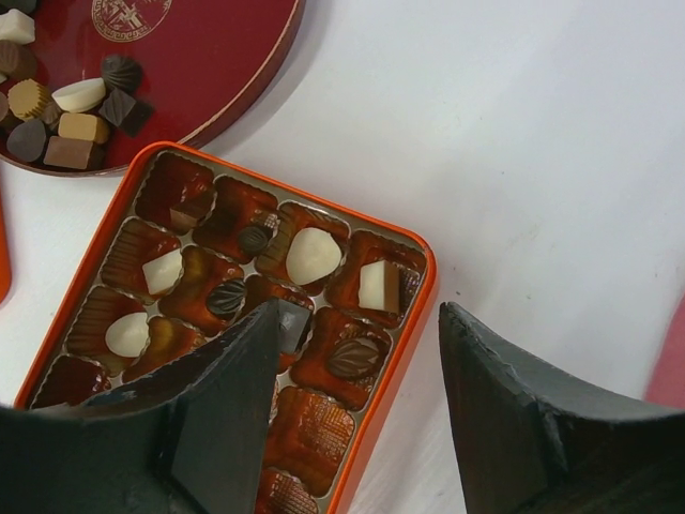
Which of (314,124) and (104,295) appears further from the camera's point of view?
(314,124)

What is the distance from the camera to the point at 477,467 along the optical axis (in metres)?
0.098

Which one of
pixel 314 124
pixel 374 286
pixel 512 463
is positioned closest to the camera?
pixel 512 463

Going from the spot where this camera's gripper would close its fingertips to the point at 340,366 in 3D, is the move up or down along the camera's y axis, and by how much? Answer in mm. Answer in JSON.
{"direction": "down", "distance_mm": 43}

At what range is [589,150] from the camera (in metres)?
0.265

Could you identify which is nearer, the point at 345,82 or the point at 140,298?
the point at 140,298

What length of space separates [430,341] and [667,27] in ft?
0.773

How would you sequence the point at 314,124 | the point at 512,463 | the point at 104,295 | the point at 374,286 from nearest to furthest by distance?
the point at 512,463 → the point at 374,286 → the point at 104,295 → the point at 314,124

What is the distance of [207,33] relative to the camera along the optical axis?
339mm

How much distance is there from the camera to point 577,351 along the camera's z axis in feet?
0.808

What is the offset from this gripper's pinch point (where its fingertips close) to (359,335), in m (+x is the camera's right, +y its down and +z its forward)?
(0.004, 0.027, 0.110)

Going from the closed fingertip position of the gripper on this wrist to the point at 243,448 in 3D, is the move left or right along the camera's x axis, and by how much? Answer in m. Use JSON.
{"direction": "left", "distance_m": 0.027}

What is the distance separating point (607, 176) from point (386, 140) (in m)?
0.132

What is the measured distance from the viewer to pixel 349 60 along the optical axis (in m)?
0.313

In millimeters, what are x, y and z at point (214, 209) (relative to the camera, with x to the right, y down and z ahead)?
(-73, -27, 270)

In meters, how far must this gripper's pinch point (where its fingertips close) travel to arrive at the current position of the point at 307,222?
0.124

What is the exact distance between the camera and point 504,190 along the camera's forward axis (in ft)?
0.892

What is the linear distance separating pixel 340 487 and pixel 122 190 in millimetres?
198

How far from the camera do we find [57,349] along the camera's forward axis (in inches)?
10.31

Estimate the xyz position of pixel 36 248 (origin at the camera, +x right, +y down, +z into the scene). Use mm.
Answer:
(-222, -6, 344)

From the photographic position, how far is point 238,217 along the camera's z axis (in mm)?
278

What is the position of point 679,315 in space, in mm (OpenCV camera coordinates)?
(178, 31, 235)

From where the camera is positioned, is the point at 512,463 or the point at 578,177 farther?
the point at 578,177

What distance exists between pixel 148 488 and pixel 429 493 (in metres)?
0.226

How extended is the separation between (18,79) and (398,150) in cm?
30.3

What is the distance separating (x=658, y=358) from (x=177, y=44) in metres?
0.372

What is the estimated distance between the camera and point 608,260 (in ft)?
0.824
